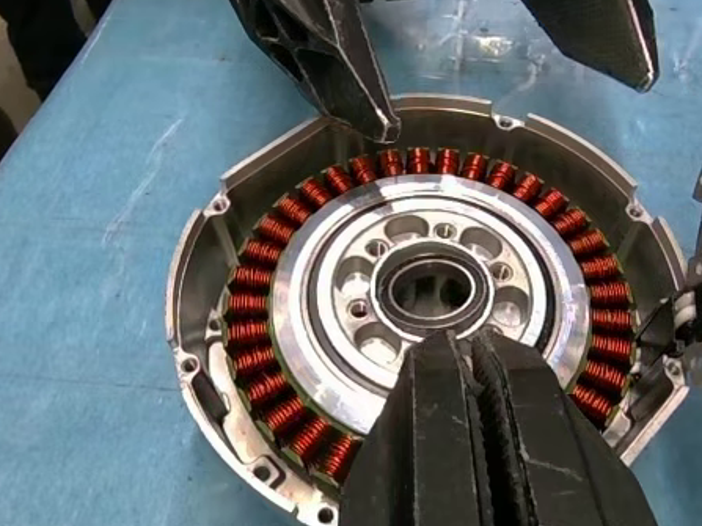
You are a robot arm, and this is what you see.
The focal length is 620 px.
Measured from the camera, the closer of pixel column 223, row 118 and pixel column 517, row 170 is pixel column 517, row 170.
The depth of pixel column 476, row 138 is 0.141 m.
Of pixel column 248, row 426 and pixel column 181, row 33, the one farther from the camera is pixel column 181, row 33.
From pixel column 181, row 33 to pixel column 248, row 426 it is 0.176 m.
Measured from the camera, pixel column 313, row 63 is 0.122 m away.
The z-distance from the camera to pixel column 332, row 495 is 0.107 m.
